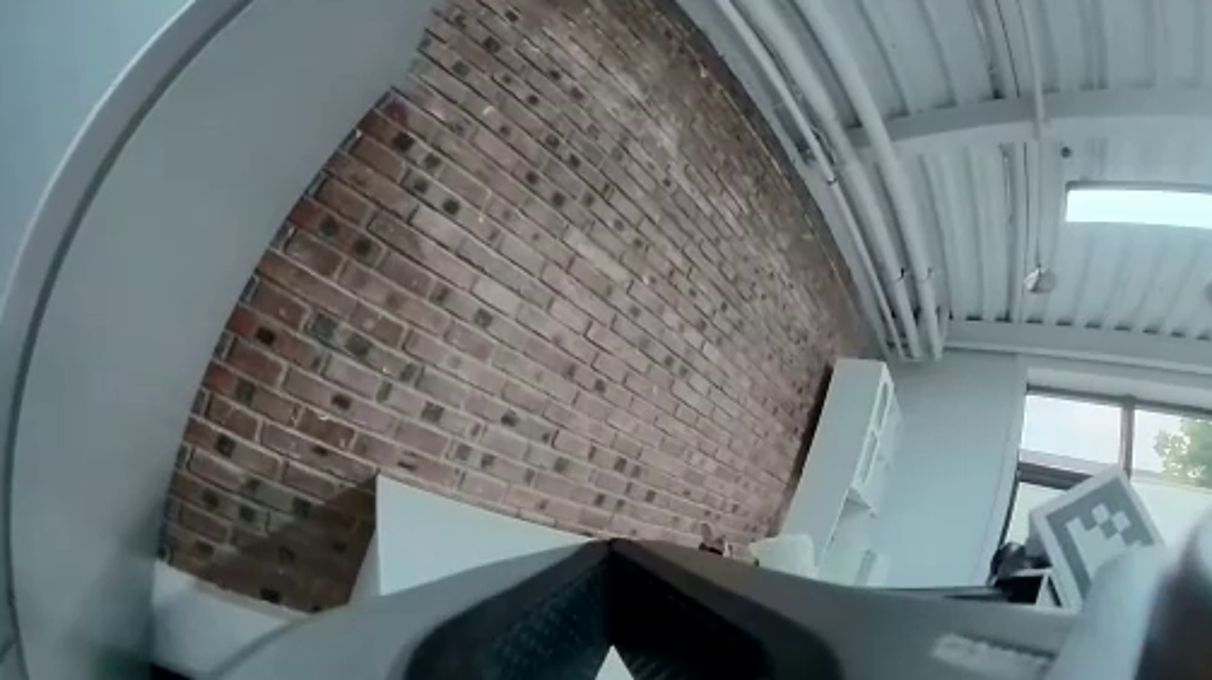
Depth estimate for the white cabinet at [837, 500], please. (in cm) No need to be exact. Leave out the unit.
147
